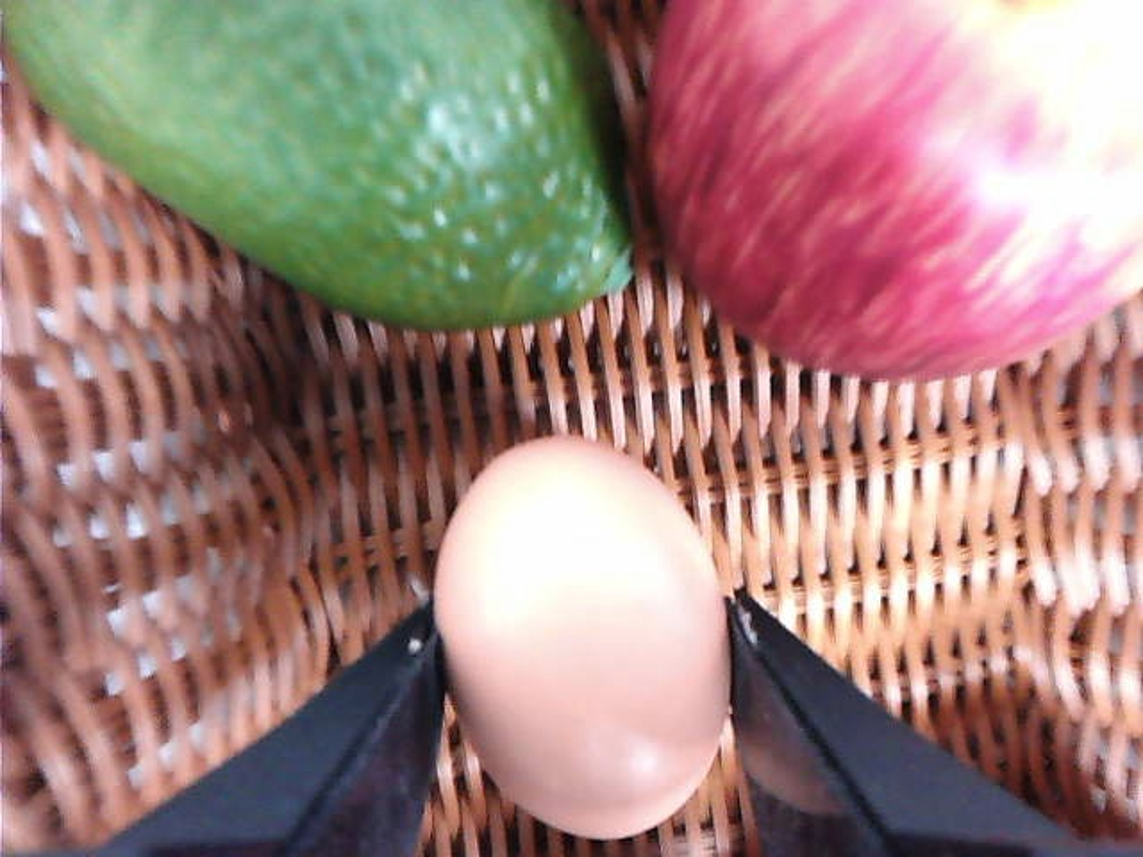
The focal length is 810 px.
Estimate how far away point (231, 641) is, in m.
0.129
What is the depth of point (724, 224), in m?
0.093
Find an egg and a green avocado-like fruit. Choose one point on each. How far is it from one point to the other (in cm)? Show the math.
Egg: at (581, 607), depth ≈ 10.5 cm
Green avocado-like fruit: at (411, 156), depth ≈ 9.2 cm
Offset in the image plane ≈ 5.7 cm
Depth offset = 10.5 − 9.2 = 1.3 cm
Distance = √(offset in the image plane² + depth offset²) = √(5.7² + 1.3²) = 5.8 cm
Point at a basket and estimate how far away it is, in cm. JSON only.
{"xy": [240, 463], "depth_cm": 13.4}
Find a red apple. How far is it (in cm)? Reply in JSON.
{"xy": [899, 183], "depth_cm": 7.6}
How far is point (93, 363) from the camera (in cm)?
11.1
